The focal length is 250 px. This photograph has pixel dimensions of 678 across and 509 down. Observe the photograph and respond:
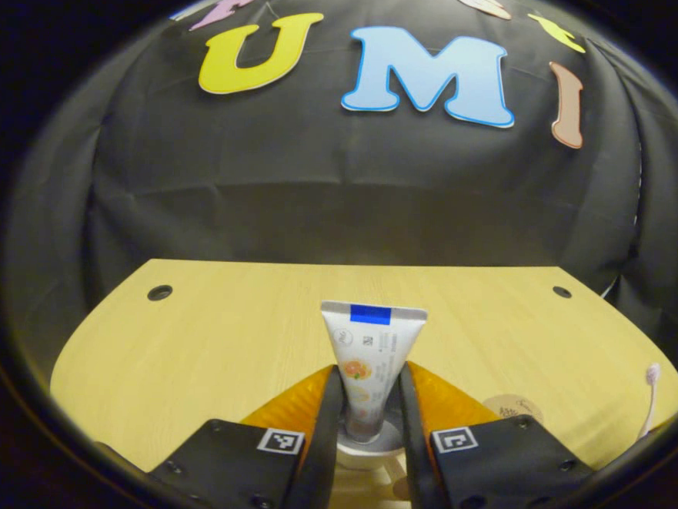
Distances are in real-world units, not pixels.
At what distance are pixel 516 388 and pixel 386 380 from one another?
273mm

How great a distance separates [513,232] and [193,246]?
86.6cm

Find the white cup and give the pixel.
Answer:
(369, 450)

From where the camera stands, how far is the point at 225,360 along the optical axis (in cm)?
28.2

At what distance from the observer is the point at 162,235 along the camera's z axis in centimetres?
60.0

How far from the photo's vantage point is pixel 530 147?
0.416 metres

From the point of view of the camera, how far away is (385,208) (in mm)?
533

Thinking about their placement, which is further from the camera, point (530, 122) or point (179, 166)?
point (179, 166)

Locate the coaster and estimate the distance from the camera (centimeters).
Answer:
[511,406], 19.4 centimeters

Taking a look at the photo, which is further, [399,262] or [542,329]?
[399,262]

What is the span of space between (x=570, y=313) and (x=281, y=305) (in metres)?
0.629

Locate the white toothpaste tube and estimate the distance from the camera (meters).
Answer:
(371, 349), 0.106 meters

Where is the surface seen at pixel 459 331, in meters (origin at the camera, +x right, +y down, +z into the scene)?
(0.194, 0.143, 0.350)

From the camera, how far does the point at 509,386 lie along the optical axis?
22.7 cm

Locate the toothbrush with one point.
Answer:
(650, 398)

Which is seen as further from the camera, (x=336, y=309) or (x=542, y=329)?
(x=542, y=329)

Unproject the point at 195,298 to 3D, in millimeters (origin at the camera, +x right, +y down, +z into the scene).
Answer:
(-284, 92, 418)

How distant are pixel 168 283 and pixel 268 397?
40.0cm

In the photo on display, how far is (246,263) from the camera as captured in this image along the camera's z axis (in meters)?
0.576

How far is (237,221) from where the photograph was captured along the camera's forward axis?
569 mm

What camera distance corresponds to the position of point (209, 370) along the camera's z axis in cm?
26.1
